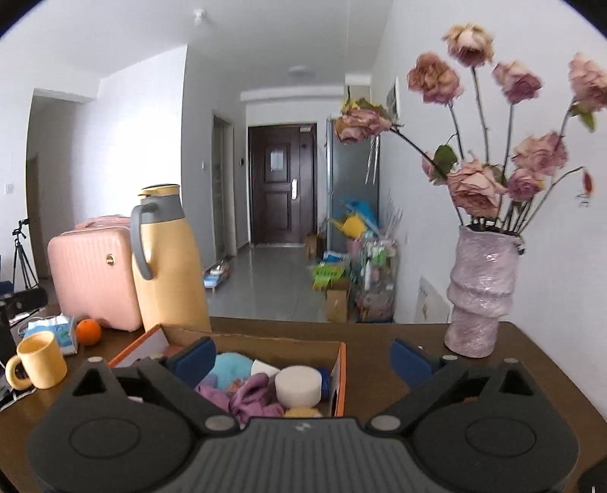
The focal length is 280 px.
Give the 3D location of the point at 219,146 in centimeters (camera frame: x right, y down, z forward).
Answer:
(-119.3, -177.0, 358.4)

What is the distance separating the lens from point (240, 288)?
305.2cm

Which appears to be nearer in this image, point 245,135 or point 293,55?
point 293,55

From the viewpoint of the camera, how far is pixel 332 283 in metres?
2.339

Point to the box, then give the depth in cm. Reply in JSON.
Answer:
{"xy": [339, 373], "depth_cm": 35.3}

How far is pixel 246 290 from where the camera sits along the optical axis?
117.52 inches

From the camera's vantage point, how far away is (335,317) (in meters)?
2.179

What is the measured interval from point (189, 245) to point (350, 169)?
2.676 meters

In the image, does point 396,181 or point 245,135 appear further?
point 245,135

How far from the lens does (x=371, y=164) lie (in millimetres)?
2787

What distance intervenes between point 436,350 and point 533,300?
0.292m

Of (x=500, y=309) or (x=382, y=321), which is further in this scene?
(x=382, y=321)

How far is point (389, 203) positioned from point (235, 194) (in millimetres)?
2625

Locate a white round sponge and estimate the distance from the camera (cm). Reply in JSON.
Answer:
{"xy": [298, 386], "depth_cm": 33.1}

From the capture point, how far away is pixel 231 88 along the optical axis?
348.7 cm

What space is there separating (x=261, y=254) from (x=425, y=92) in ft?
13.860

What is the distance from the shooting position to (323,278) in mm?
2752

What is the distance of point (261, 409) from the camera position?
295mm

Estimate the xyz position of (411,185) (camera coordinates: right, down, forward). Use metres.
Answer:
(0.694, -0.563, 1.681)
